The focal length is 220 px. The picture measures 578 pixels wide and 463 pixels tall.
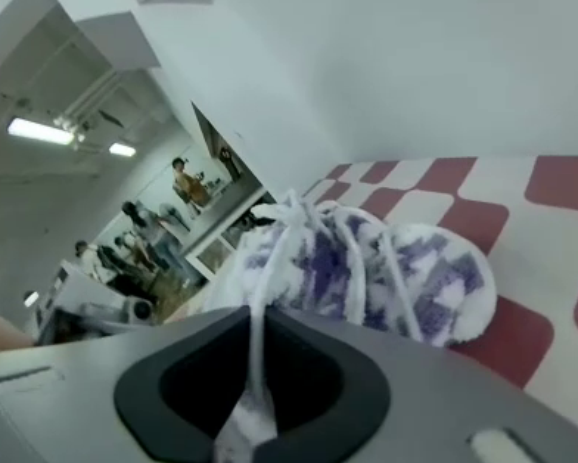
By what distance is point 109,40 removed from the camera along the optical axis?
442 millimetres

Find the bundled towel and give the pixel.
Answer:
[367,260]

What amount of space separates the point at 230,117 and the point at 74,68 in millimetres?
3101

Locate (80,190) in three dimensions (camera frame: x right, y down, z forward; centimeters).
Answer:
(-447.4, -73.5, 352.7)

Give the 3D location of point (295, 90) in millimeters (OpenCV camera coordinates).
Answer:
(26, -367, 517)

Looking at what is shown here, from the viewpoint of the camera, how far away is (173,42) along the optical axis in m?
0.416

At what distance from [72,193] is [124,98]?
98.37 inches

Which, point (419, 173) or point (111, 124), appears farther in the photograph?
point (111, 124)

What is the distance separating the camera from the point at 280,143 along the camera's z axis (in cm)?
57.7

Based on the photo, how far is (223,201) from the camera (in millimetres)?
1755

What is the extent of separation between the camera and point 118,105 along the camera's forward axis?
2863 mm

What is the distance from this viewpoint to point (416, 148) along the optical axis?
0.356 metres

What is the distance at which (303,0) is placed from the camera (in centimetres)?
26.1

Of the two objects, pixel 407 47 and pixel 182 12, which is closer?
pixel 407 47

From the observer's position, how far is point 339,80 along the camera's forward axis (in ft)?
1.235

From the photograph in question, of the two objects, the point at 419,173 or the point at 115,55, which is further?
the point at 115,55

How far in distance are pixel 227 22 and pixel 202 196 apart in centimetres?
336.2

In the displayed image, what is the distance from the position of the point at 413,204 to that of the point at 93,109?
3758mm
